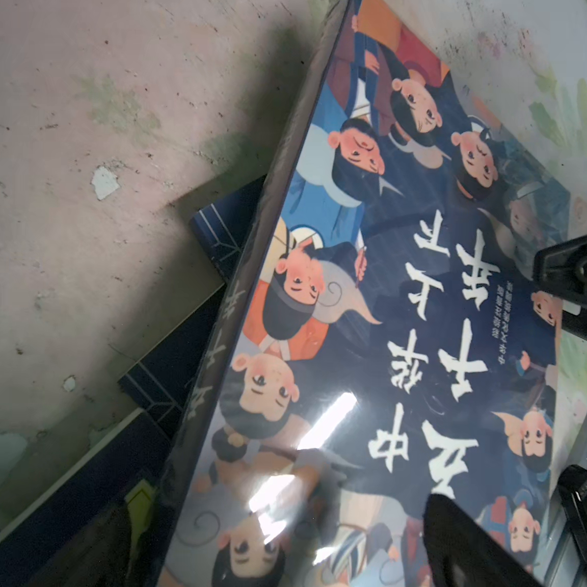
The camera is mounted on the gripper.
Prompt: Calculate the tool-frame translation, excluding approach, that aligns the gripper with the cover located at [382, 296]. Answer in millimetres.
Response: Shift 44 mm to the right and 32 mm up.

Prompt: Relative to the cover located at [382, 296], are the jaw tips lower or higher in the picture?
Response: In the picture, the jaw tips appear lower than the cover located at [382, 296].

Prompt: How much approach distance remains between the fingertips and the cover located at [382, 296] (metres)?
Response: Close to 0.062 m.

